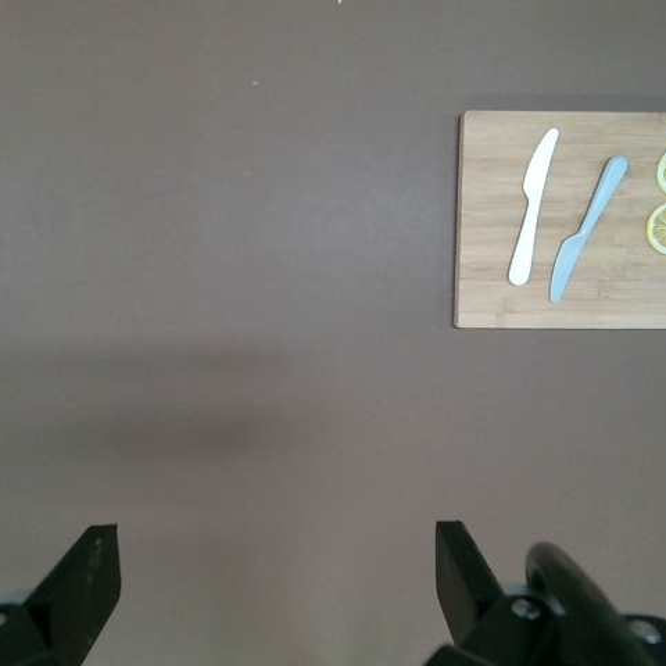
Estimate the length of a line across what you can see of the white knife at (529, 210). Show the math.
Real size ≈ 16.9 cm
Endpoints: (515, 283), (546, 132)
Size in the image = sqrt((546 - 515)^2 + (283 - 132)^2) = 154 px
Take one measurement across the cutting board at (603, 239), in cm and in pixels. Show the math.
Real size ≈ 23.9 cm
Endpoints: (602, 328), (605, 113)
Size in the image = sqrt((605 - 602)^2 + (328 - 113)^2) = 215 px
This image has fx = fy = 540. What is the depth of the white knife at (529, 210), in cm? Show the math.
Depth = focal length * real size / size in the image = 540 * 16.9 / 154 = 59.3 cm
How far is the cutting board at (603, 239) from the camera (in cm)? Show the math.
Depth = focal length * real size / size in the image = 540 * 23.9 / 215 = 60.0 cm
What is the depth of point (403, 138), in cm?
59.9
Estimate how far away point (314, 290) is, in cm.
61.8
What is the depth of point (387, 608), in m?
0.663
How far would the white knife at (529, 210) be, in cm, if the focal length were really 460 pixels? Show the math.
Depth = focal length * real size / size in the image = 460 * 16.9 / 154 = 50.5 cm
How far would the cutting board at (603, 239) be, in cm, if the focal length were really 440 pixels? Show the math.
Depth = focal length * real size / size in the image = 440 * 23.9 / 215 = 48.9 cm
